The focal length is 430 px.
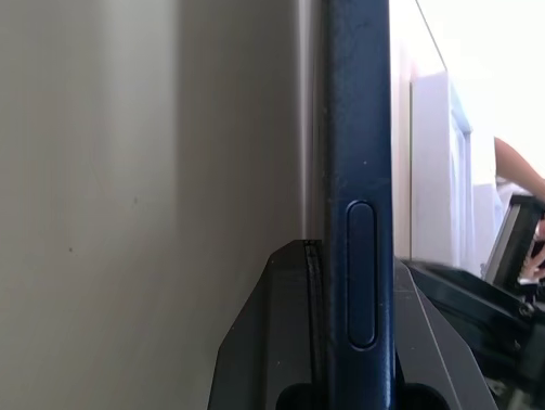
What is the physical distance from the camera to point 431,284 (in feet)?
0.462

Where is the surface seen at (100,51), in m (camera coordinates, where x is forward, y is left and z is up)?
(0.087, 0.034, 0.031)

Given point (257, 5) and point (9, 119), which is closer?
point (9, 119)

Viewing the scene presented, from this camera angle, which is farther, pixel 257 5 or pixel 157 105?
pixel 257 5

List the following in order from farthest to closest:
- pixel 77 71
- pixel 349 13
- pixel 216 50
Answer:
pixel 216 50 > pixel 77 71 > pixel 349 13

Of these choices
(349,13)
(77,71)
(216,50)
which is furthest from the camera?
(216,50)

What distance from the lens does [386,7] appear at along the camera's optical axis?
0.203ft

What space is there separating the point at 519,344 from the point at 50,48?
0.172 meters

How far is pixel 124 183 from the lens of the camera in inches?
3.45

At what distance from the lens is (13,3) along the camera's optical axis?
0.239 ft

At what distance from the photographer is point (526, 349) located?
0.152m

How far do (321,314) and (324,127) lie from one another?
0.029 meters

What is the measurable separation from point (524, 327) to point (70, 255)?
15.4cm

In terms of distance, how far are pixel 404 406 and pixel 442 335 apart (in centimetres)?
1.4

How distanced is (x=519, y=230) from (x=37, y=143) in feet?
0.613

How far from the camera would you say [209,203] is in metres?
0.106

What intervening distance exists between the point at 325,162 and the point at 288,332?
26 mm

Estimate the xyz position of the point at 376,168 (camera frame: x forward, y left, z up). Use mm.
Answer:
(60, -15, 5)

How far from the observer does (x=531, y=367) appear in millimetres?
151

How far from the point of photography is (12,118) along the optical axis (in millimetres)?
72

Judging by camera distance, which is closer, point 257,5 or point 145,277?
point 145,277

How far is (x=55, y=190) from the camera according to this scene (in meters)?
0.077

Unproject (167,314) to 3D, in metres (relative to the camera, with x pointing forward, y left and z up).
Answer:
(0.091, 0.022, -0.023)
